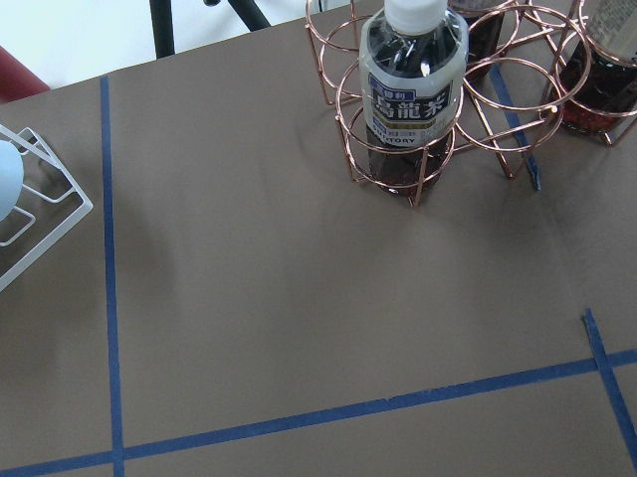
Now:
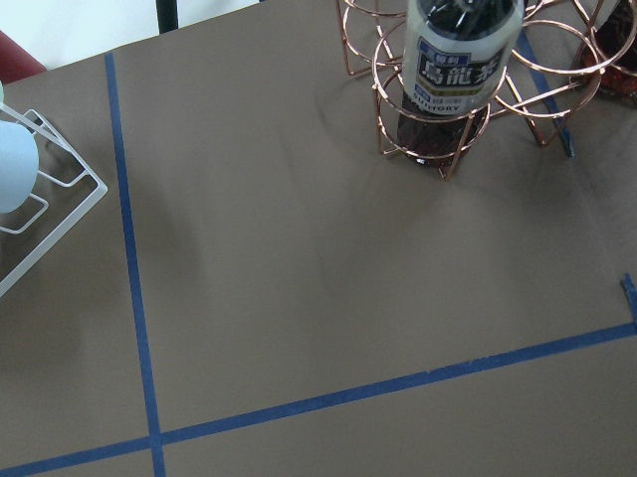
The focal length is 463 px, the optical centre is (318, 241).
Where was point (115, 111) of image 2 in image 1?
[106, 132]
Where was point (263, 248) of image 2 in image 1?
[235, 269]
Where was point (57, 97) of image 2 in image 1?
[52, 117]
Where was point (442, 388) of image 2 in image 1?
[401, 415]
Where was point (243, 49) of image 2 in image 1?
[230, 77]
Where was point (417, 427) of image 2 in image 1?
[374, 454]
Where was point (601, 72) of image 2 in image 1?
[553, 109]
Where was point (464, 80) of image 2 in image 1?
[414, 115]
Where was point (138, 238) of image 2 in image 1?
[117, 254]
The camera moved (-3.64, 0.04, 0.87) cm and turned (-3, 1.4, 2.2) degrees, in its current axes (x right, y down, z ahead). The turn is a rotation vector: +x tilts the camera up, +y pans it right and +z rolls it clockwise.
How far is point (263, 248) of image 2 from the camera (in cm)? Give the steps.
Same point in image 1: (235, 269)
Lens distortion: small
Without the rotation = (235, 269) rotated by (3, -1.4, -2.2) degrees = (224, 248)
Shift in x = 224 - 263 = -39 px
Pixels from centre = 224 - 318 = -94 px
Depth = (focal length × move right - pixels from centre × move ahead) / shift = (463 × (-3.64) - (-94) × 0.87) / (-39) = (-1685.32 - (-81.78)) / (-39) = -1603.54 / (-39) = 41.1 cm
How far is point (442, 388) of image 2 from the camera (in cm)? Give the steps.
Same point in image 1: (401, 415)
Lens distortion: small
Without the rotation = (401, 415) rotated by (3, -1.4, -2.2) degrees = (394, 384)
Shift in x = 394 - 442 = -48 px
Pixels from centre = 394 - 318 = 76 px
Depth = (focal length × move right - pixels from centre × move ahead) / shift = (463 × (-3.64) - 76 × 0.87) / (-48) = (-1685.32 - 66.12) / (-48) = -1751.44 / (-48) = 36.5 cm
